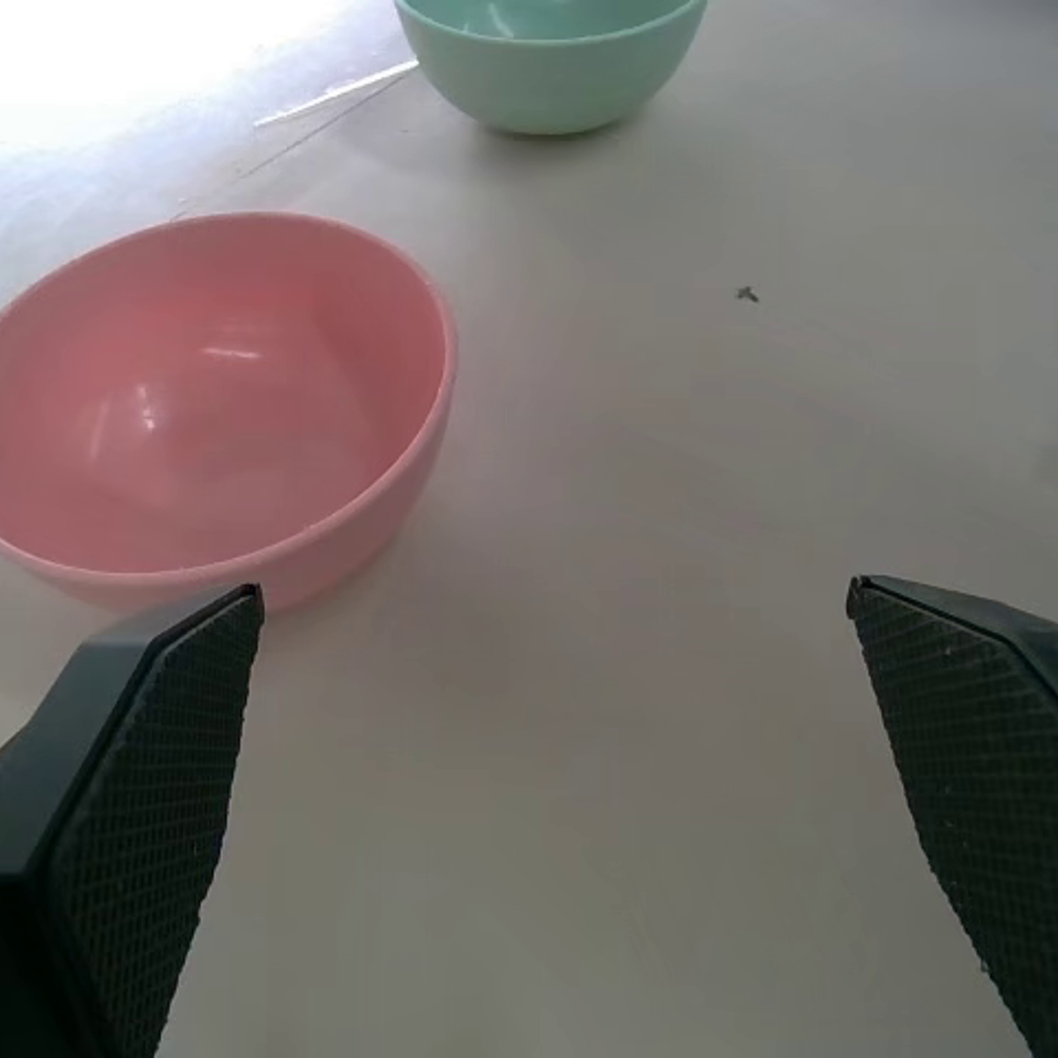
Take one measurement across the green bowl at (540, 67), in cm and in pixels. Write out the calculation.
Real size ≈ 10.1 cm
Endpoints: (422, 67), (675, 67)
Size in the image = 675 - 422 = 253 px
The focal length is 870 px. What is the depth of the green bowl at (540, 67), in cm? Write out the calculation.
Depth = focal length · real size / size in the image = 870 · 10.1 / 253 = 34.7 cm
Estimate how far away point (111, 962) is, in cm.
6.3
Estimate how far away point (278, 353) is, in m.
0.271
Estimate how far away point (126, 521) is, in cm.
24.5
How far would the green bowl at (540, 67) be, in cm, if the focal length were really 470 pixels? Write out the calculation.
Depth = focal length · real size / size in the image = 470 · 10.1 / 253 = 18.8 cm
